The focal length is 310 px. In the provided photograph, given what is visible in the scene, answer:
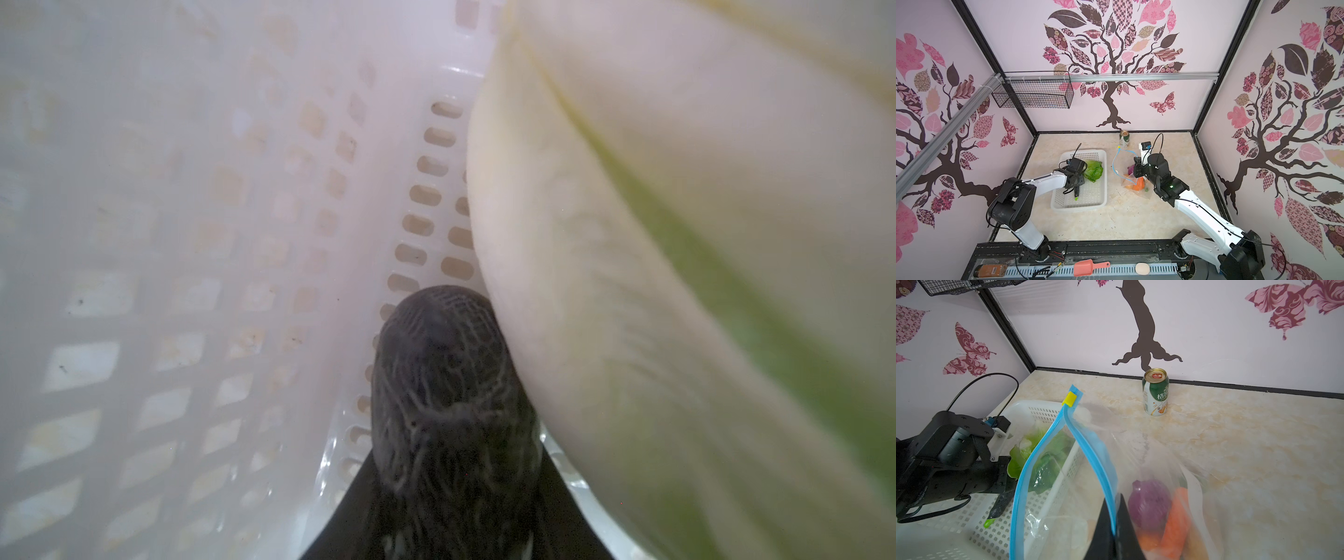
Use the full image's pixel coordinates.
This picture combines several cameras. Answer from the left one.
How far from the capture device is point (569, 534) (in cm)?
5.8

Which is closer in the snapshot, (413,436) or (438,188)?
(413,436)

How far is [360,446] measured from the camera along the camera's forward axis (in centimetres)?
10.0

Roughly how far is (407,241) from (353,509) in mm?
65

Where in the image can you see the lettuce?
(680, 244)

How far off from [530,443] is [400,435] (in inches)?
1.12

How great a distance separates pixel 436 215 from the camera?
10.0cm

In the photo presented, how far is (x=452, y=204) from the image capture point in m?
0.10

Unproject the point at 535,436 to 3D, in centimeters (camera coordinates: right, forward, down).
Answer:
(1.9, 7.2, 3.6)

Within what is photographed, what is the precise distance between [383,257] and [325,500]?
7.4 cm

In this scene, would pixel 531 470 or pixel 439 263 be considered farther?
pixel 439 263

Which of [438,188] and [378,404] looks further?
[438,188]

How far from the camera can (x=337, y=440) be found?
99mm

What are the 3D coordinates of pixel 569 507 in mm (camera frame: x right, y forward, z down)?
(23, 63, 46)

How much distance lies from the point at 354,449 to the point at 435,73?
0.11 metres

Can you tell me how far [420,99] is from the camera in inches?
3.72

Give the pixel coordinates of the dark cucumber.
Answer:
[452, 387]

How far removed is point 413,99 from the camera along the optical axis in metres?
0.09

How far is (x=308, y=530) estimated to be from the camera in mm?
98
